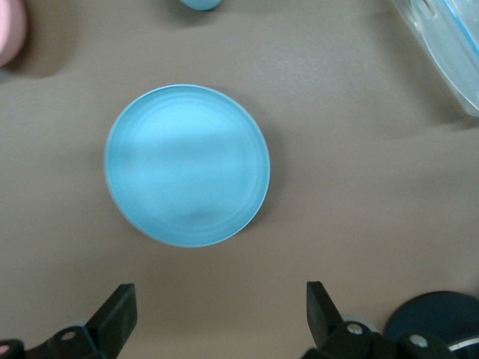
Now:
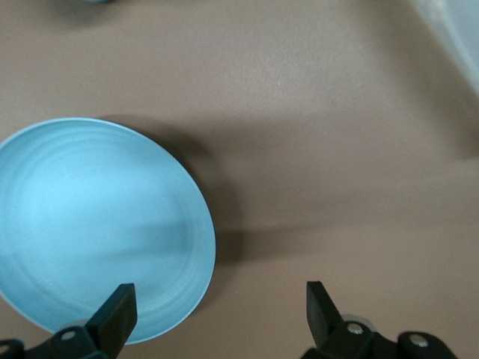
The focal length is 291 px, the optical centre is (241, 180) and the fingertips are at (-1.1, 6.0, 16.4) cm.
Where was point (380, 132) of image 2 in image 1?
[381, 104]
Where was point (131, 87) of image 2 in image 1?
[219, 66]
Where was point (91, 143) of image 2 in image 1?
[186, 103]
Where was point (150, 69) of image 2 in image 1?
[232, 55]
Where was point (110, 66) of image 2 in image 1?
[206, 52]
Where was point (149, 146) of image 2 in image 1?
[228, 107]
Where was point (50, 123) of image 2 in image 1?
[166, 87]
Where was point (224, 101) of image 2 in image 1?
[279, 79]
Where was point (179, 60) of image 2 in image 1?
[252, 51]
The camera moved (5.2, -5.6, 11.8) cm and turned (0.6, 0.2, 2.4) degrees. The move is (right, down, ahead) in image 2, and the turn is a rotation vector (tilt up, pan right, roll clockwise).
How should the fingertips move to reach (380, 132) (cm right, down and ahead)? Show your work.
Match in image 1: (381, 104)
Lens distortion: small
Corrected for the turn = (381, 104) rotated by (-0.6, -0.2, -2.4) degrees = (376, 102)
Parallax in y = 102 - 132 = -30 px
Pixels from centre = 102 - 180 = -78 px
Depth = (focal length × move down - pixels from centre × move ahead) / parallax = (291 × (-5.6) - (-78) × 11.8) / (-30) = (-1629.6 - (-920.4)) / (-30) = -709.2 / (-30) = 23.6 cm
Right of the camera ≈ 11.5 cm
Down from the camera ≈ -4.0 cm
Offset = (right, down, depth) - fingertips = (11.5, -4.0, 23.6) - (-1.1, 6.0, 16.4) = (12.6, -10.0, 7.2) cm
Between the fingers? no
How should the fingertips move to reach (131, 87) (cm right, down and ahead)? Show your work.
Match in image 1: (219, 66)
Lens distortion: small
Corrected for the turn = (219, 66) rotated by (-0.6, -0.2, -2.4) degrees = (213, 71)
Parallax in x = 213 - 131 = 82 px
Pixels from centre = 213 - 241 = -28 px
Depth = (focal length × move right - pixels from centre × move ahead) / parallax = (291 × 5.2 - (-28) × 11.8) / 82 = (1513.2 - (-330.4)) / 82 = 1843.6 / 82 = 22.5 cm
Right of the camera = (x - centre x) × depth / focal length = (131 - 241) × 22.5 / 291 = -8.5 cm
Down from the camera = (y - centre y) × depth / focal length = (87 - 180) × 22.5 / 291 = -7.2 cm
Offset = (right, down, depth) - fingertips = (-8.5, -7.2, 22.5) - (-1.1, 6.0, 16.4) = (-7.4, -13.2, 6.1) cm
Between the fingers? no
